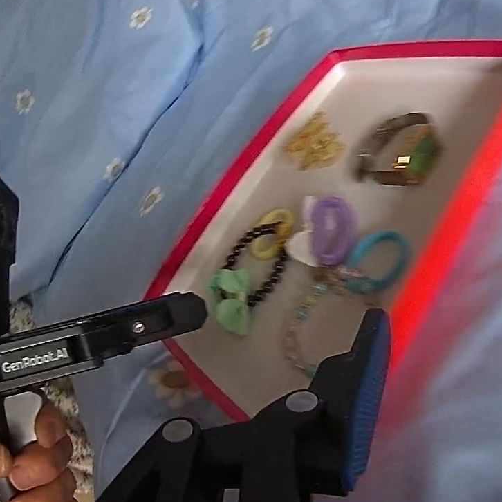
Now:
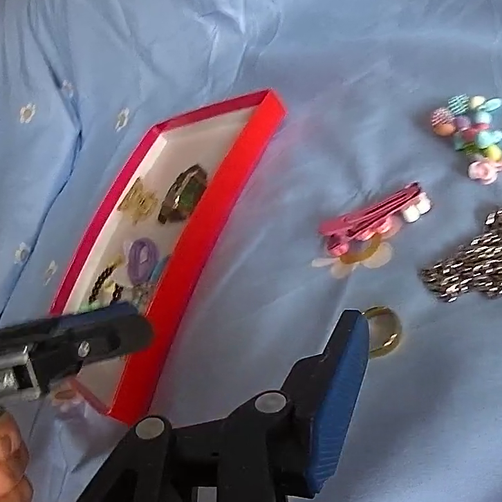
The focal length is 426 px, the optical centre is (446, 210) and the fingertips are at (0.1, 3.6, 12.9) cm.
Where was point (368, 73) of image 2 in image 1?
out of view
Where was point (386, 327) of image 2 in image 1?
out of view
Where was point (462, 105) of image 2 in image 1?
out of view
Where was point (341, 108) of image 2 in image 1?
out of view
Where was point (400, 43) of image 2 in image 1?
out of view
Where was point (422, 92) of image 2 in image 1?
out of view
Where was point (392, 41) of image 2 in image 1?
out of view
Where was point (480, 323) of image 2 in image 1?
out of view
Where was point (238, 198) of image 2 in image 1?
[497, 174]
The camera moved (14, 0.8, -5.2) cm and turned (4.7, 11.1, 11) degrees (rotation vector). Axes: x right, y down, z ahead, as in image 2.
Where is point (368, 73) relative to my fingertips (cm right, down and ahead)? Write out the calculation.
Same point in image 1: out of view, so can't triangulate
Estimated depth ≈ 32.0 cm
Right of the camera ≈ -6.2 cm
Down from the camera ≈ -10.8 cm
Offset = (right, down, depth) − fingertips = (-6.2, -10.8, 32.0) − (0.1, 3.6, 12.9) = (-6.3, -14.4, 19.1) cm
Would the fingertips close on that exact spot? no
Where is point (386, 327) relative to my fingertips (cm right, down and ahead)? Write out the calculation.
Same point in image 1: out of view, so can't triangulate
Estimated depth ≈ 17.4 cm
Right of the camera ≈ -2.6 cm
Down from the camera ≈ 5.0 cm
Offset = (right, down, depth) − fingertips = (-2.6, 5.0, 17.4) − (0.1, 3.6, 12.9) = (-2.7, 1.4, 4.5) cm
Would the fingertips close on that exact spot? no
